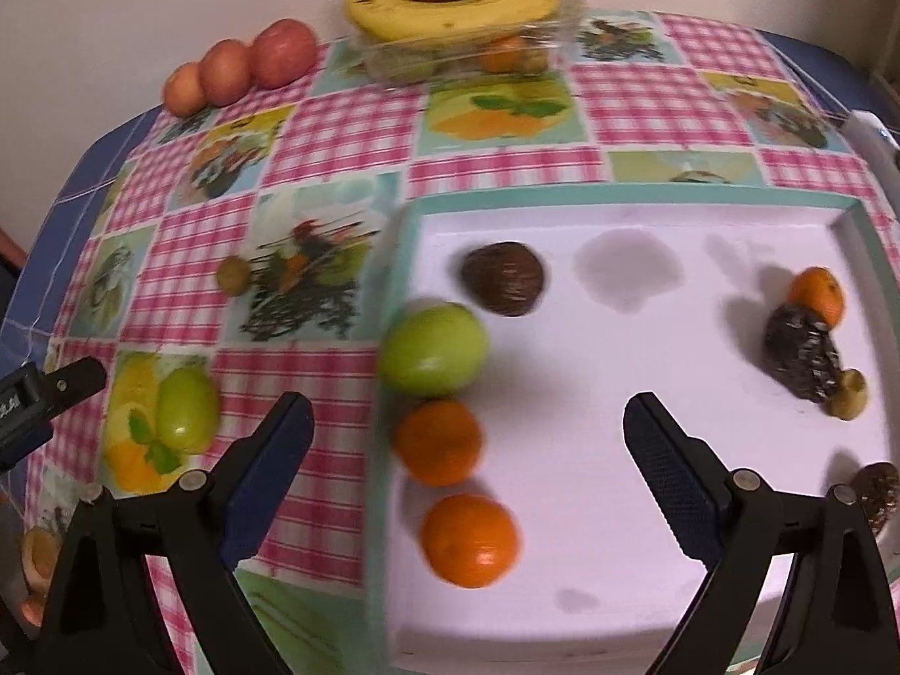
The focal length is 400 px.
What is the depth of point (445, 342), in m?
0.149
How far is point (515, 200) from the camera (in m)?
0.196
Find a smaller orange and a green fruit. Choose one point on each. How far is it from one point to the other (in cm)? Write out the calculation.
Smaller orange: at (440, 436), depth: about 13.9 cm
Green fruit: at (433, 353), depth: about 14.7 cm
Difference in the image plane: about 3.0 cm
Depth difference = 14.7 - 13.9 = 0.8 cm
Distance = sqrt(difference in the image plane^2 + depth difference^2) = sqrt(3.0^2 + 0.8^2) = 3.1 cm
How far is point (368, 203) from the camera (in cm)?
23.8
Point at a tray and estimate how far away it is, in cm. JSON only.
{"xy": [666, 279], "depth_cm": 18.3}
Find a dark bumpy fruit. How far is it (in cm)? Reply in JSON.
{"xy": [801, 356], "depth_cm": 12.6}
